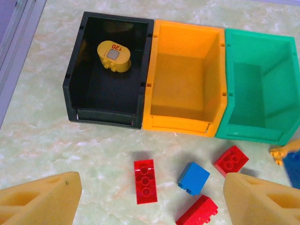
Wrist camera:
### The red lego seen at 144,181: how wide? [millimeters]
Approximately 32 mm.

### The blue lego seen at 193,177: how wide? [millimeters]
Approximately 37 mm.

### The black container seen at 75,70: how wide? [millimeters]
Approximately 119 mm.

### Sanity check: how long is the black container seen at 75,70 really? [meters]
Probably 0.184 m.

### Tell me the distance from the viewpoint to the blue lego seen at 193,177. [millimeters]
It's roughly 282 mm from the lens.

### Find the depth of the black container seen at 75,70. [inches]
It's about 11.1 in away.

